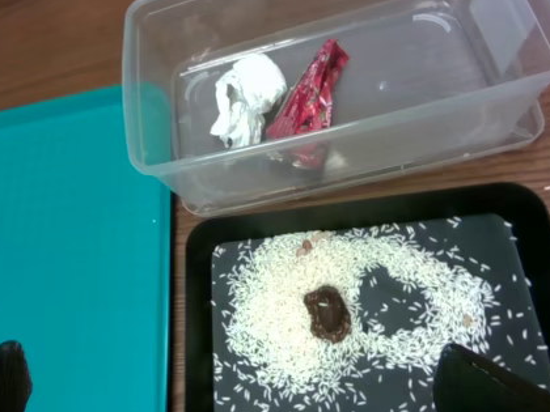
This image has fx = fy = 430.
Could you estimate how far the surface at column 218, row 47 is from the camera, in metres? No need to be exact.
around 0.45 metres
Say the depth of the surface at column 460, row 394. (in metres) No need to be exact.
around 0.09 metres
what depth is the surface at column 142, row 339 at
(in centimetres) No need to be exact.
around 36 centimetres
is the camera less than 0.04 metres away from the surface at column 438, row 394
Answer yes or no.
no
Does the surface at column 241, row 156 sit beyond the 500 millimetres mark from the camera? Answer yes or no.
no
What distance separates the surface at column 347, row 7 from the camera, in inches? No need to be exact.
around 17 inches
